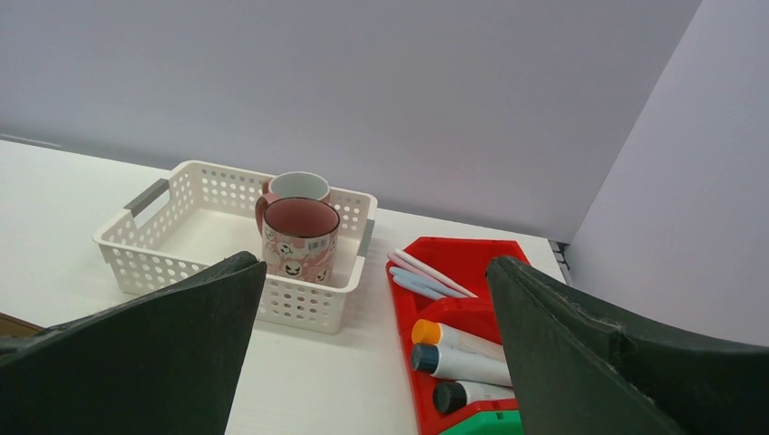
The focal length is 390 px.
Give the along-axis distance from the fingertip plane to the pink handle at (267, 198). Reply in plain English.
In the pointing direction, the distance still to close between the jaws and the pink handle at (267, 198) is 24.6 cm.

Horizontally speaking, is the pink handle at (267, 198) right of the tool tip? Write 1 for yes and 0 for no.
0

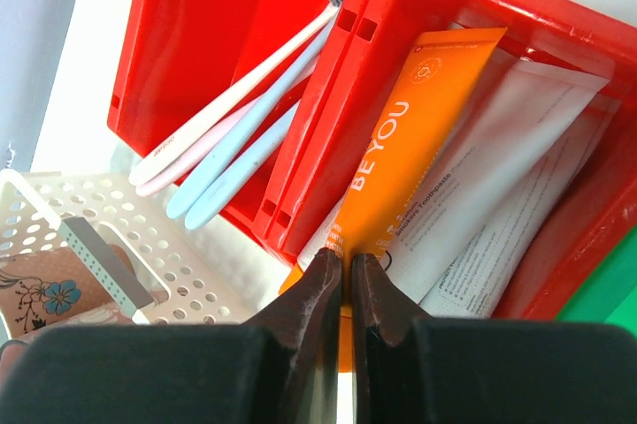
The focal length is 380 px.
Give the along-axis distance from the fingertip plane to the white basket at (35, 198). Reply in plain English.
In the pointing direction, the distance still to close between the jaws and the white basket is 8.7 cm.

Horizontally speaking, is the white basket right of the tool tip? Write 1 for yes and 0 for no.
0

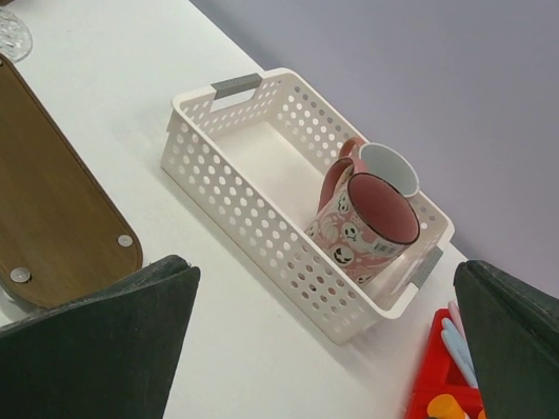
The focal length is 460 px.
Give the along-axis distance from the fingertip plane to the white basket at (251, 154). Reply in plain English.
In the pointing direction, the distance still to close between the jaws and the white basket is 33.6 cm.

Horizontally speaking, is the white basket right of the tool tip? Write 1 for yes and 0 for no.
0

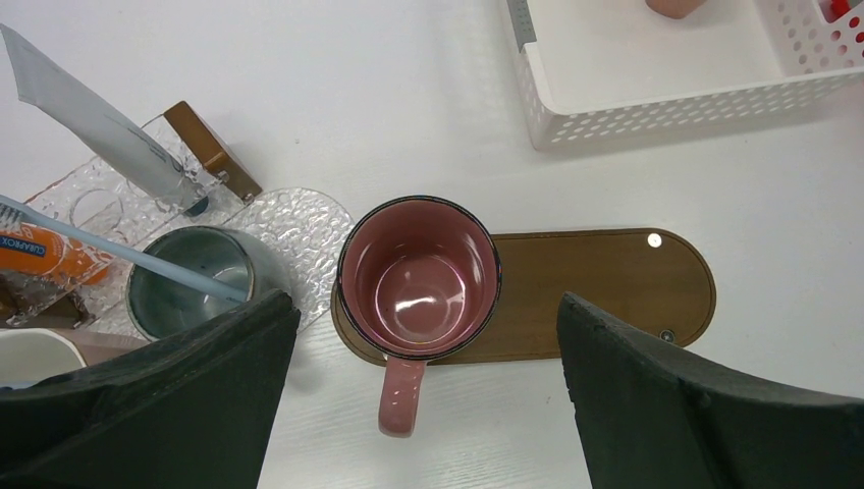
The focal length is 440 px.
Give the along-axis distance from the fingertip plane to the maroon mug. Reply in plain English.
In the pointing direction, the distance still to close between the jaws and the maroon mug is 12.2 cm.

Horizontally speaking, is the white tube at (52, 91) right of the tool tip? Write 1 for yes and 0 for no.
0

